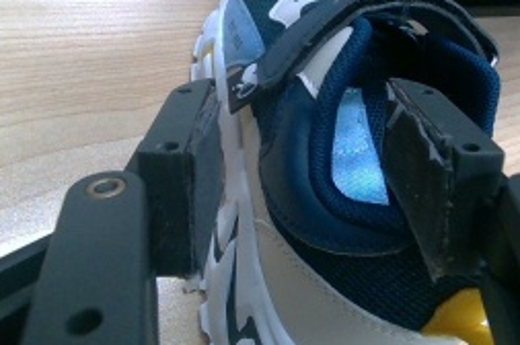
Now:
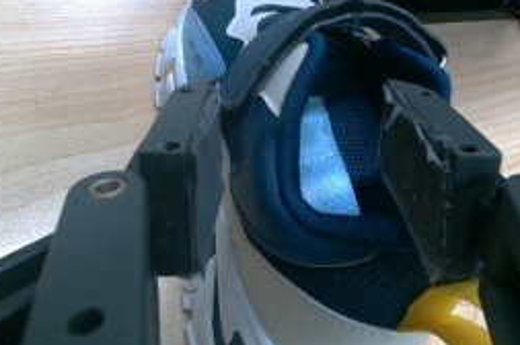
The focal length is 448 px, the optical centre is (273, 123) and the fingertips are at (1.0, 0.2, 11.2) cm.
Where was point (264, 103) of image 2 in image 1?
[302, 84]
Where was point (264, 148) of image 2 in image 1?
[297, 130]
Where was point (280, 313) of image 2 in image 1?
[300, 303]
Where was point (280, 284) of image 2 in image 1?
[301, 271]
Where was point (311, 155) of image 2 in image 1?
[344, 146]
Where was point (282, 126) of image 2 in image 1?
[319, 107]
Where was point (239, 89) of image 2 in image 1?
[277, 69]
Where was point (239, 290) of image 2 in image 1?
[258, 277]
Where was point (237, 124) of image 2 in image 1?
[271, 104]
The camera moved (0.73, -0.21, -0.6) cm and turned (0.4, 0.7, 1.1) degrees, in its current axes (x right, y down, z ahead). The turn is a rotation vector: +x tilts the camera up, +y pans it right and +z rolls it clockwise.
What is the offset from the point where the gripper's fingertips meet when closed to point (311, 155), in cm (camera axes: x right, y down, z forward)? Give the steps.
Match in image 1: (344, 146)
Lens distortion: small
Without the rotation = (344, 146) rotated by (-0.4, -0.7, -1.1) degrees = (339, 148)
Shift in x = 339 - 311 = 28 px
Pixels from centre = 339 - 273 = 66 px
Depth = (focal length * move right - pixels from centre * move ahead) / shift = (448 * 0.73 - 66 * (-0.6)) / 28 = (327.04 - (-39.6)) / 28 = 366.64 / 28 = 13.1 cm
Right of the camera = (x - centre x) * depth / focal length = (311 - 273) * 13.1 / 448 = 1.1 cm
Down from the camera = (y - centre y) * depth / focal length = (155 - 123) * 13.1 / 448 = 0.9 cm
Offset = (right, down, depth) - fingertips = (1.1, 0.9, 13.1) - (1.0, 0.2, 11.2) = (0.1, 0.7, 1.9) cm
Would closing now pinch that exact spot? no
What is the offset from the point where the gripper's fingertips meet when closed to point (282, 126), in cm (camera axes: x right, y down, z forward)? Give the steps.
Match in image 1: (319, 107)
Lens distortion: small
Without the rotation = (319, 107) rotated by (-0.4, -0.7, -1.1) degrees = (313, 109)
Shift in x = 313 - 282 = 31 px
Pixels from centre = 313 - 273 = 40 px
Depth = (focal length * move right - pixels from centre * move ahead) / shift = (448 * 0.73 - 40 * (-0.6)) / 31 = (327.04 - (-24)) / 31 = 351.04 / 31 = 11.3 cm
Right of the camera = (x - centre x) * depth / focal length = (282 - 273) * 11.3 / 448 = 0.2 cm
Down from the camera = (y - centre y) * depth / focal length = (126 - 123) * 11.3 / 448 = 0.1 cm
Offset = (right, down, depth) - fingertips = (0.2, 0.1, 11.3) - (1.0, 0.2, 11.2) = (-0.8, -0.1, 0.1) cm
Would closing now pinch that exact spot? yes
